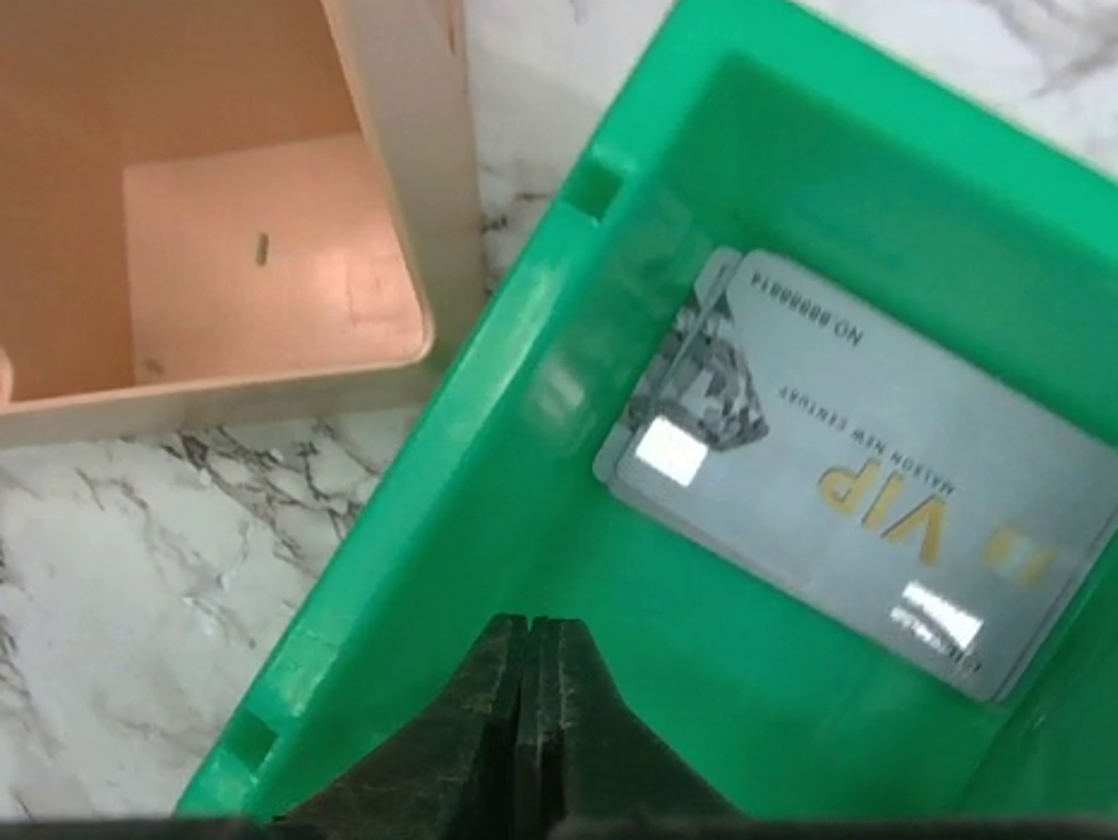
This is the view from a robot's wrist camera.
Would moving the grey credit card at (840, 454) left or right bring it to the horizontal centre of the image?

Left.

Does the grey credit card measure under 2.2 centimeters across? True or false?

False.

